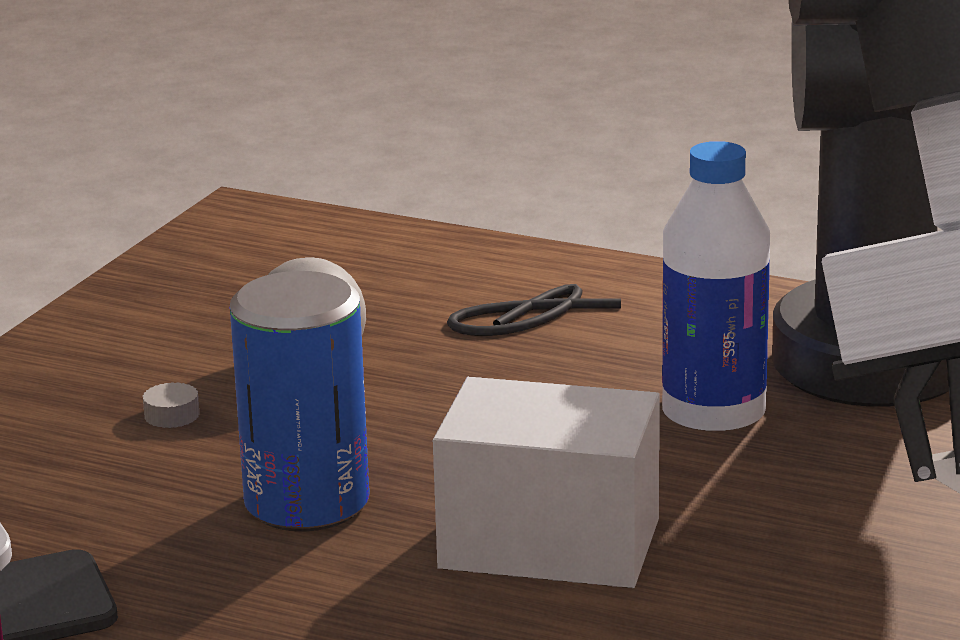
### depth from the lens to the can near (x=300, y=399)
1.27 m

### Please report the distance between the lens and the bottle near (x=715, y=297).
1.37 m

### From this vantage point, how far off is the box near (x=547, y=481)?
1.24 m

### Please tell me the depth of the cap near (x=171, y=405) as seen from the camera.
1.42 m

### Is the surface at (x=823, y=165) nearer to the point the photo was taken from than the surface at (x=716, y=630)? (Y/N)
N

